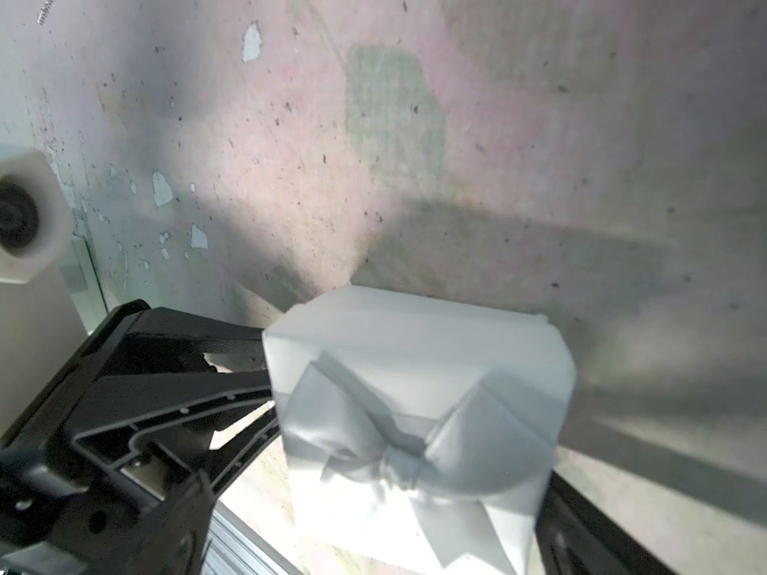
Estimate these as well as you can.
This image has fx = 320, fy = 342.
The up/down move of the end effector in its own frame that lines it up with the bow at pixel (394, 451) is 1.8cm up.
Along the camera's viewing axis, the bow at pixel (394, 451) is 8.3cm out.
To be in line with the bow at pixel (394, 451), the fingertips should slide 0.7cm right.
